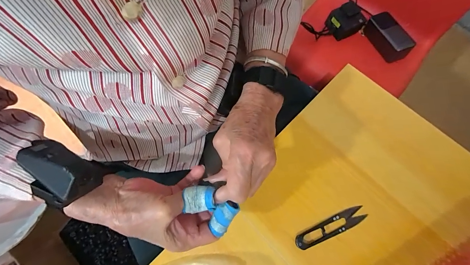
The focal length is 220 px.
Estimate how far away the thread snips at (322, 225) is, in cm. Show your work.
Opposite edges: (298, 248), (366, 214)
Real size ≈ 10.2 cm
Size in the image = √((366 - 298)² + (248 - 214)²) = 76 px
Depth = focal length × real size / size in the image = 220 × 10.2 / 76 = 29.5 cm
